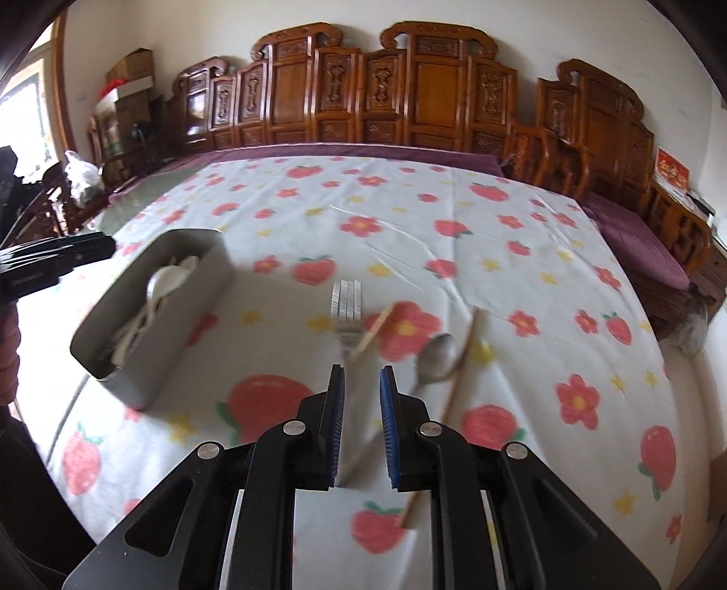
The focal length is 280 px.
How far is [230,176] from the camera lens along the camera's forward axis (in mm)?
566

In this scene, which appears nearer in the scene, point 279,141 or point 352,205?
point 352,205

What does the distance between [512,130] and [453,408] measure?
1161 mm

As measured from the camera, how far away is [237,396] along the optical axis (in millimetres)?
202

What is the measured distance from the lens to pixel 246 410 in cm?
19.4

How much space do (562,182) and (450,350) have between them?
2.718 ft

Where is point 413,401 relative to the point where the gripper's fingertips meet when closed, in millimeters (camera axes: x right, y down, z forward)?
(17, -3, -35)

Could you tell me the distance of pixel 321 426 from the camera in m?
0.08

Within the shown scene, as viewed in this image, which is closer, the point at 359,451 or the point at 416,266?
the point at 359,451

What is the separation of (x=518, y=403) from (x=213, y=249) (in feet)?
1.04

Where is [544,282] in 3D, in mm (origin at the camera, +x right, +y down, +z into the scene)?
(222, -29, 289)

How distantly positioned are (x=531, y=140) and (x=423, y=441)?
90.9cm

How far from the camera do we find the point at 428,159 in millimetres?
910

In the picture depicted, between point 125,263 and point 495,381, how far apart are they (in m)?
0.55

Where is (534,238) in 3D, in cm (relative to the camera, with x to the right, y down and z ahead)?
(26.1, -10.3, 35.7)

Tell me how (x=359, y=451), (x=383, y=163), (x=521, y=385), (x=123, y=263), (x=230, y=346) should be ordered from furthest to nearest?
1. (x=383, y=163)
2. (x=123, y=263)
3. (x=230, y=346)
4. (x=521, y=385)
5. (x=359, y=451)

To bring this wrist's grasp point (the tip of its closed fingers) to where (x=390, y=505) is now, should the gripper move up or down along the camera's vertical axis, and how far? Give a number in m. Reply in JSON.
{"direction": "down", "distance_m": 0.092}

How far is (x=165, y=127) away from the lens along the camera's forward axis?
4.201 ft

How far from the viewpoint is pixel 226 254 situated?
0.28 metres

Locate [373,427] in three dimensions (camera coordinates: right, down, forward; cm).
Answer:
(0.8, 8.6, 18.7)

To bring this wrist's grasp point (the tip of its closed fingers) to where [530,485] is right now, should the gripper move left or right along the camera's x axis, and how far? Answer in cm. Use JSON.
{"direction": "right", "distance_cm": 4.1}

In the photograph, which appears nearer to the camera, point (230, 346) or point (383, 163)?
point (230, 346)

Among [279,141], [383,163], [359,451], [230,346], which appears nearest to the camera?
[359,451]

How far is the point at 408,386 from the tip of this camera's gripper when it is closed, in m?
0.09

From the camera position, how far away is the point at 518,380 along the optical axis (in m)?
0.20

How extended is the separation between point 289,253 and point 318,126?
44.53 inches

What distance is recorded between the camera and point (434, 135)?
40.06 inches
